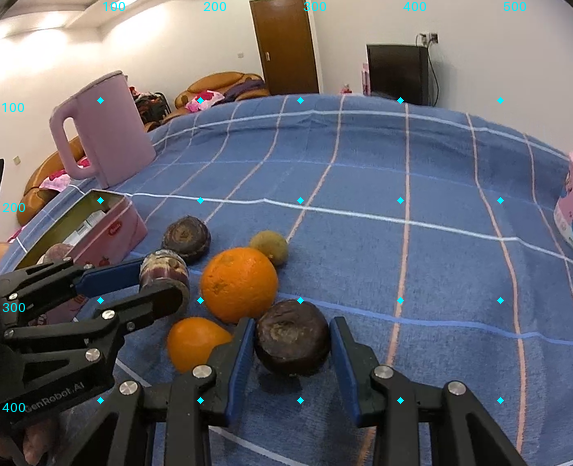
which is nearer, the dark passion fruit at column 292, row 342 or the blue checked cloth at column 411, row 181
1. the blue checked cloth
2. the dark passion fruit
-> 2.
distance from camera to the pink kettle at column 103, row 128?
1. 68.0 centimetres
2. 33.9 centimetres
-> 2.
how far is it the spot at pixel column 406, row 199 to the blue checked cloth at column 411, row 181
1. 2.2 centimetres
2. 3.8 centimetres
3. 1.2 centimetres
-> 2.
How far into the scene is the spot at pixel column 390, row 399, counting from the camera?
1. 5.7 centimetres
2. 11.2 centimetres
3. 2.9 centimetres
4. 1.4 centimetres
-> 1.
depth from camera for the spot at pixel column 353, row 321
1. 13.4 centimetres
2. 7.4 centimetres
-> 1.
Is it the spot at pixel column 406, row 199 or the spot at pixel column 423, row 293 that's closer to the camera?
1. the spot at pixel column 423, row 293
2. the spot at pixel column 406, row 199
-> 1.
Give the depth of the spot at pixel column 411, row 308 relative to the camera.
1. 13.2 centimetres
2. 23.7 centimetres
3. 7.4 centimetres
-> 1.
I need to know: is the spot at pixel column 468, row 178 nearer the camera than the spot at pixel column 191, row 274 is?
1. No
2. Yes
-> 1.
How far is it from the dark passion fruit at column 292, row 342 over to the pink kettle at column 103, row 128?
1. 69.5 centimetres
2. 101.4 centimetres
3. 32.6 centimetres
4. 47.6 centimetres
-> 4.
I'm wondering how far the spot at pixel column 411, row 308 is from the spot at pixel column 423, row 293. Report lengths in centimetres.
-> 1.4 centimetres
